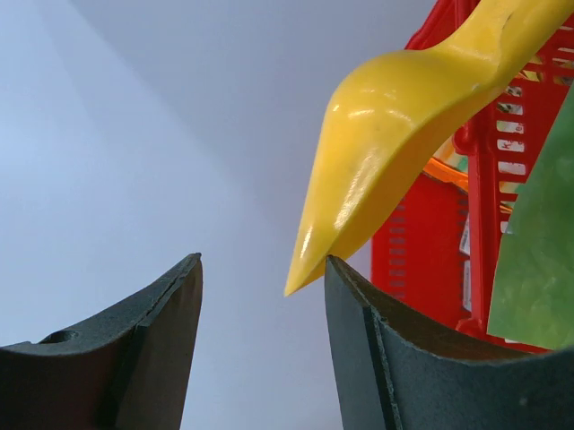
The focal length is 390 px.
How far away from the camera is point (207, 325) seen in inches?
23.14

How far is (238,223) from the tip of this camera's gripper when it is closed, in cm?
46.8

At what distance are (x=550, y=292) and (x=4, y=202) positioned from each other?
0.715 metres

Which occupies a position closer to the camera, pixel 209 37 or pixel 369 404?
pixel 369 404

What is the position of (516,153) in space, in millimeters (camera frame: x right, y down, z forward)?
(177, -48, 308)

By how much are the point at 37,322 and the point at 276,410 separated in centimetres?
39.4

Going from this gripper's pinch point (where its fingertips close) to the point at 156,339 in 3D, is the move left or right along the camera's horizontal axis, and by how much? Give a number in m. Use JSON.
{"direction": "left", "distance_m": 0.019}

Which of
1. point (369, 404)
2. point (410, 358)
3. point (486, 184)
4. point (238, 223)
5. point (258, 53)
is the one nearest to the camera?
point (410, 358)

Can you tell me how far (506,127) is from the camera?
0.315 meters

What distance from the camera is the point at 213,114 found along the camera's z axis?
636 millimetres

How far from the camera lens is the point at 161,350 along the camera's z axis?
3.44 inches

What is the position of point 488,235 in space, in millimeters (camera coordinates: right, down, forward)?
(146, 15, 288)

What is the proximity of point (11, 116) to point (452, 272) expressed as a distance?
0.745 m

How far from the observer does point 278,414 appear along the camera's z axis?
0.570 metres

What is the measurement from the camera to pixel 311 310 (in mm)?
595

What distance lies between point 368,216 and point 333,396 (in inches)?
20.04

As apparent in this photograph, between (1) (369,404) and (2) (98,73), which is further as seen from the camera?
(2) (98,73)

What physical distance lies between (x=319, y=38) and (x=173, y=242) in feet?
1.379

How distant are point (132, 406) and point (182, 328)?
4.0 cm

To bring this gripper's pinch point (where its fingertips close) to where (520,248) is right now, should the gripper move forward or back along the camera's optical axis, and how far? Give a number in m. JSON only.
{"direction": "forward", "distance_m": 0.031}

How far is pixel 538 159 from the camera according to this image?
189mm

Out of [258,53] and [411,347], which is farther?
[258,53]

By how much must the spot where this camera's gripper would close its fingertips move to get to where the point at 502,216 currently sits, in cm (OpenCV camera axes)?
(17.0, -1.8, 14.8)

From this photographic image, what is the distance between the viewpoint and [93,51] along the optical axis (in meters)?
0.643

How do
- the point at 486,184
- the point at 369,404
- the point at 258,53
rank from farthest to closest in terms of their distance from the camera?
1. the point at 258,53
2. the point at 486,184
3. the point at 369,404

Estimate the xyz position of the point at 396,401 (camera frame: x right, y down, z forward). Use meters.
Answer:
(0.020, 0.033, 0.070)

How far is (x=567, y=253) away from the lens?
0.170 m
